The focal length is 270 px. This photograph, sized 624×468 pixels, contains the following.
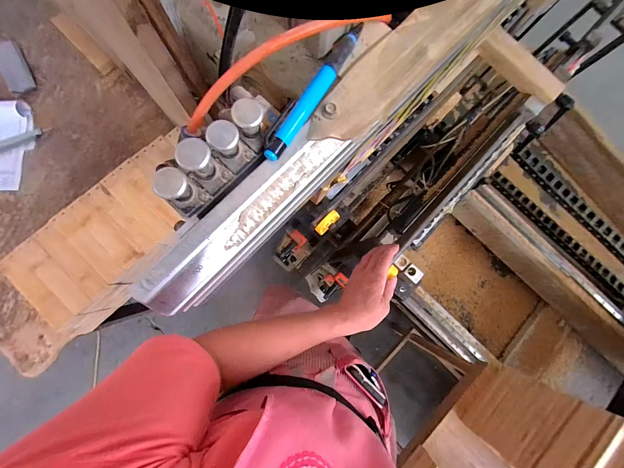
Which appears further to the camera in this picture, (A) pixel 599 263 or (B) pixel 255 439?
(A) pixel 599 263

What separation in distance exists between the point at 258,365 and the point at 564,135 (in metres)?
1.69

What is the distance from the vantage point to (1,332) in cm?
64.5

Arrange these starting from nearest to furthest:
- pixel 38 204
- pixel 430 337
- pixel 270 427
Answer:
pixel 270 427
pixel 38 204
pixel 430 337

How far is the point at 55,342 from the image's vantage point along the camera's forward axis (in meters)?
0.64

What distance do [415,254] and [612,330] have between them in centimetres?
84.7

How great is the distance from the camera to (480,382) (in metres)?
0.69

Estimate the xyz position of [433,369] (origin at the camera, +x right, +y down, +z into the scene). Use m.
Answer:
(0.568, 0.633, 1.244)

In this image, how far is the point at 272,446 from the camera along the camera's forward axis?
19.3 centimetres

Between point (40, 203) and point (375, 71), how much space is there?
3.075 ft

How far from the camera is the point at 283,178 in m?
0.19

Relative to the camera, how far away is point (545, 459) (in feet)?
1.60

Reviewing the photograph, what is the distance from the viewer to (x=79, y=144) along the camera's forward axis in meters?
0.76

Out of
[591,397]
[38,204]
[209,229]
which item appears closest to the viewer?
[209,229]

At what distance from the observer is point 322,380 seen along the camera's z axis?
400mm

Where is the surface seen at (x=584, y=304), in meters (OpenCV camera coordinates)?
(1.163, 0.302, 1.135)

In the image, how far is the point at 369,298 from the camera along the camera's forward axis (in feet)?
1.29

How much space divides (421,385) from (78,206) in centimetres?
146.1

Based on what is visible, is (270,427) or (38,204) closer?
(270,427)

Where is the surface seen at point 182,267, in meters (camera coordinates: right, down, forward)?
(-0.086, 0.022, 0.176)

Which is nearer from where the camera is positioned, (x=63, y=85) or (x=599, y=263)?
(x=63, y=85)

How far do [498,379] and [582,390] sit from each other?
127.7 cm

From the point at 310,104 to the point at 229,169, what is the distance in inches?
2.89
